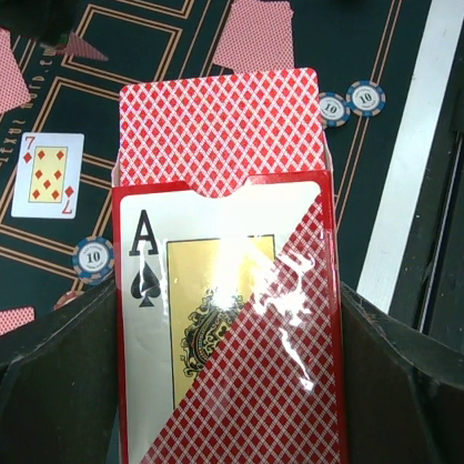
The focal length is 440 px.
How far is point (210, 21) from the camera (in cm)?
46.5
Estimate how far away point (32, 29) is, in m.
0.260
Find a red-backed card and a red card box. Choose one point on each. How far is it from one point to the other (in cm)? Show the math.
Red-backed card: pixel (231, 391), depth: about 13.1 cm
Red card box: pixel (255, 427), depth: about 12.9 cm
Difference in the image plane: about 1.3 cm
Depth difference = 13.1 - 12.9 = 0.2 cm
Total distance = sqrt(difference in the image plane^2 + depth difference^2) = sqrt(1.3^2 + 0.2^2) = 1.3 cm
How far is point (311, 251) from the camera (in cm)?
13.5
